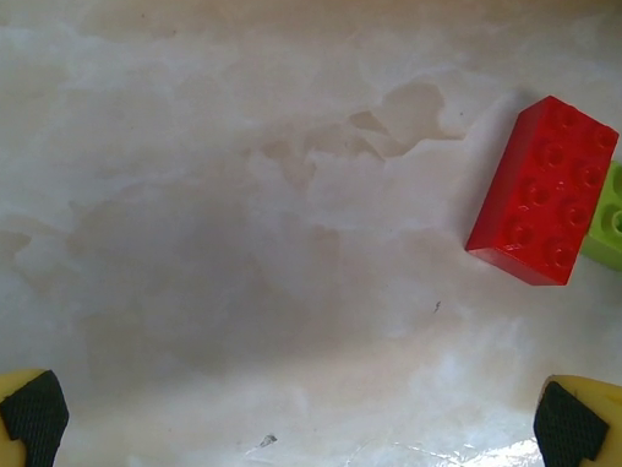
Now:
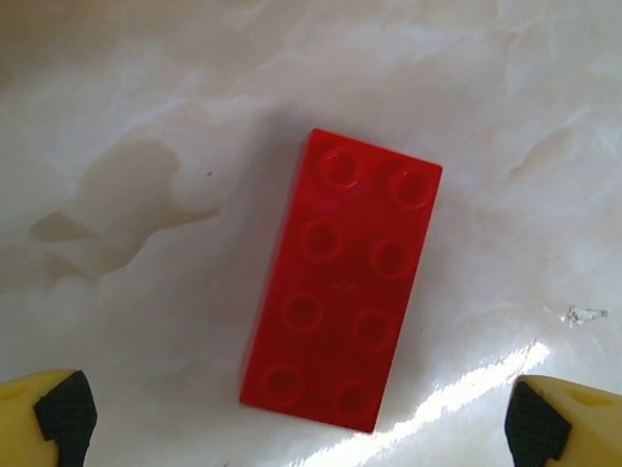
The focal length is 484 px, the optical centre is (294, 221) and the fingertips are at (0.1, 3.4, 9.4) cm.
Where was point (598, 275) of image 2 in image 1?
out of view
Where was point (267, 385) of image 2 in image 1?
[515, 233]
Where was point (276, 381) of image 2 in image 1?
[520, 232]
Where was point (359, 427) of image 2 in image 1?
[561, 277]
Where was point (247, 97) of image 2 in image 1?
[489, 76]
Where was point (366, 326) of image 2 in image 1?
[574, 212]
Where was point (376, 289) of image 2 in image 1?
[582, 192]
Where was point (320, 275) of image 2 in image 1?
[551, 176]
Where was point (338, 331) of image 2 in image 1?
[557, 211]
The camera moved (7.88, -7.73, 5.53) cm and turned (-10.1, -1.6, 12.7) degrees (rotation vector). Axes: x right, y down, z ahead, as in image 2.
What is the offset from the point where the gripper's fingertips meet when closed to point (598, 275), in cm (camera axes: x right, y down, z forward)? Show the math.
In image 1: out of view, so can't triangulate
Depth by eye ≈ 13.5 cm
Right of the camera = (x - centre x) × depth / focal length = (598 - 294) × 13.5 / 484 = 8.5 cm
Down from the camera = (y - centre y) × depth / focal length = (275 - 221) × 13.5 / 484 = 1.5 cm
From the fingertips = (right, down, depth) - fingertips = (8.5, 1.5, 13.5) - (0.1, 3.4, 9.4) = (8.4, -1.9, 4.1) cm
Between the fingers? no
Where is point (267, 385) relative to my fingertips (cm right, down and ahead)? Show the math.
In image 1: (515, 233)
Lens distortion: small
With the camera's turn undone = (515, 233) rotated by (10.1, 1.6, -12.7) degrees = (524, 95)
Disparity in y = 95 - 385 = -290 px
Pixels from centre = 95 - 221 = -126 px
Depth = (focal length × move down - pixels from centre × move ahead) / disparity = (484 × (-7.73) - (-126) × 5.53) / (-290) = (-3741.32 - (-696.78)) / (-290) = -3044.54 / (-290) = 10.5 cm
Right of the camera = (x - centre x) × depth / focal length = (267 - 294) × 10.5 / 484 = -0.6 cm
Down from the camera = (y - centre y) × depth / focal length = (385 - 221) × 10.5 / 484 = 3.6 cm
From the fingertips = (right, down, depth) - fingertips = (-0.6, 3.6, 10.5) - (0.1, 3.4, 9.4) = (-0.7, 0.2, 1.1) cm
Between the fingers? maybe
